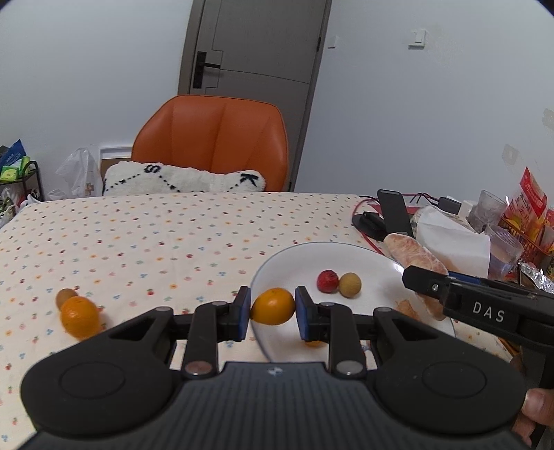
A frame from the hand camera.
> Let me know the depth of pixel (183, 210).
Maybe 38.8 centimeters.
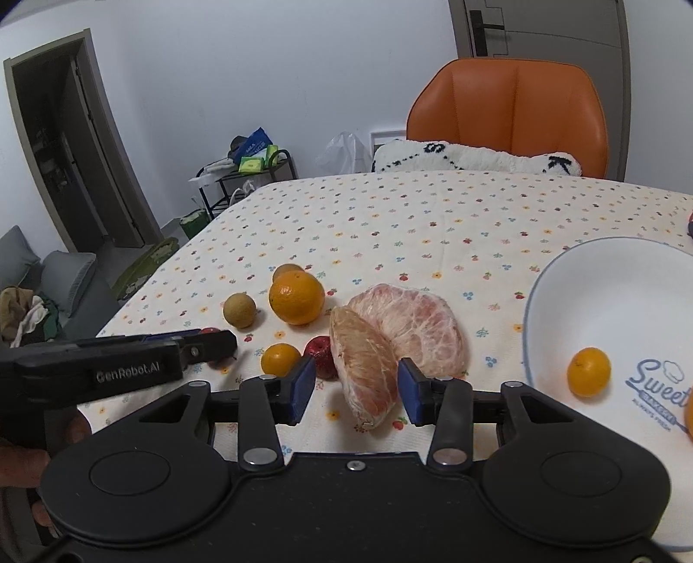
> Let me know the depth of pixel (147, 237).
Maybe 238.2 centimeters.
